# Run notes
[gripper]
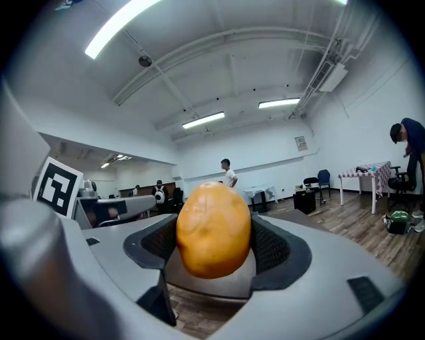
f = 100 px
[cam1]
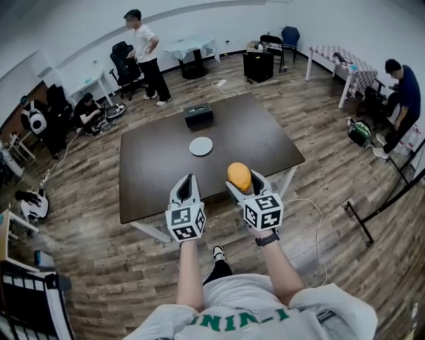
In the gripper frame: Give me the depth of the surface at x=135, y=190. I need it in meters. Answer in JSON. {"estimate_m": 4.24}
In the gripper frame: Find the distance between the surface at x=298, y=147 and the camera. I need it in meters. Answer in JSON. {"estimate_m": 3.35}
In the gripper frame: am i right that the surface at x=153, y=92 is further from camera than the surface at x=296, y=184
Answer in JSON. {"estimate": false}
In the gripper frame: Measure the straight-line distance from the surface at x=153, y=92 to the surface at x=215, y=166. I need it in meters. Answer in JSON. {"estimate_m": 3.39}
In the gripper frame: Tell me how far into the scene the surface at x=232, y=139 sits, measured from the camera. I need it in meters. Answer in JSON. {"estimate_m": 4.17}
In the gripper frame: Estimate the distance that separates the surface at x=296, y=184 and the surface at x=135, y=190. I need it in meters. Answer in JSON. {"estimate_m": 7.19}
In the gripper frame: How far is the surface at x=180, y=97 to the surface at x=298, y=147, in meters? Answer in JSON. {"estimate_m": 4.62}
